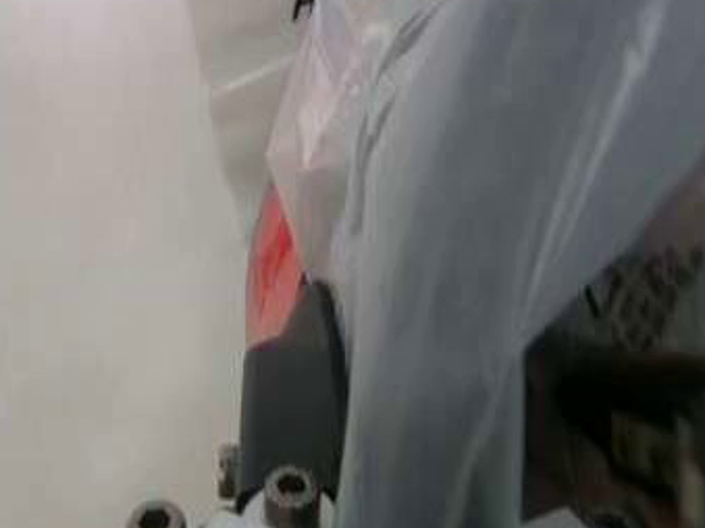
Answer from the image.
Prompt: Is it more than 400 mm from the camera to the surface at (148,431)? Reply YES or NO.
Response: YES

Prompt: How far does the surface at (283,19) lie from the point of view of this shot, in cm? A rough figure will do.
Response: It's about 41 cm away.

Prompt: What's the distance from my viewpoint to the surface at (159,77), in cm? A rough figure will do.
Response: Maybe 41 cm.

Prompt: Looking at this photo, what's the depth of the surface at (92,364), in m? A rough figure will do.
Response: The camera is 0.47 m from the surface at (92,364).

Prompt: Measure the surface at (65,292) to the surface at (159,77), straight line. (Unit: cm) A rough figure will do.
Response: Approximately 13 cm.

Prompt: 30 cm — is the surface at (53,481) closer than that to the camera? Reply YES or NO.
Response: NO

